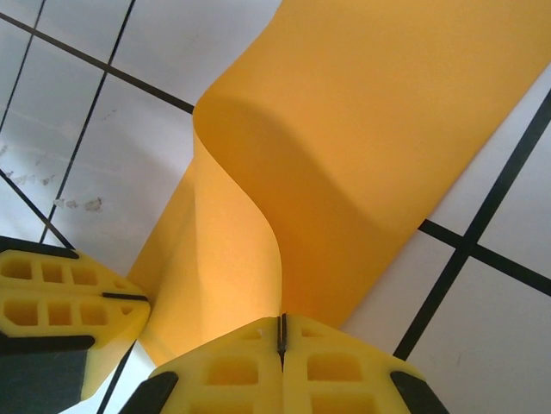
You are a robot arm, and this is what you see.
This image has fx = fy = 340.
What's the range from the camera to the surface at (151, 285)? ~6.3 in
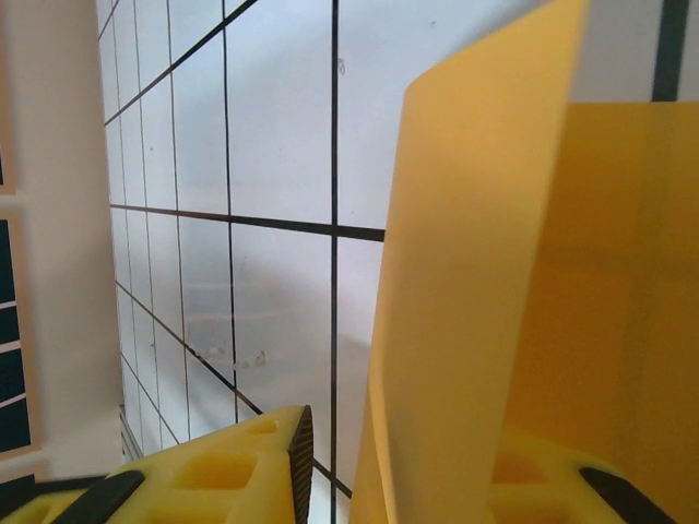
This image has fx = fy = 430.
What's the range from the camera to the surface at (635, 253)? ~3.1 in
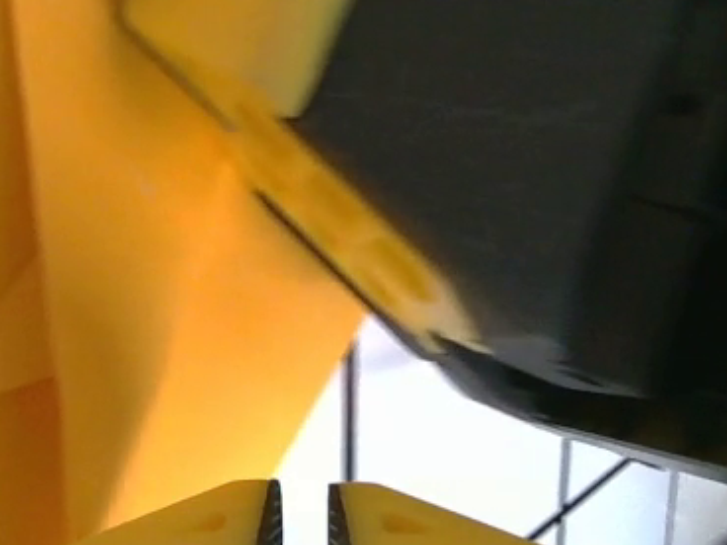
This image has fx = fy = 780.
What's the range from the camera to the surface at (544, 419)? ~4.4 in
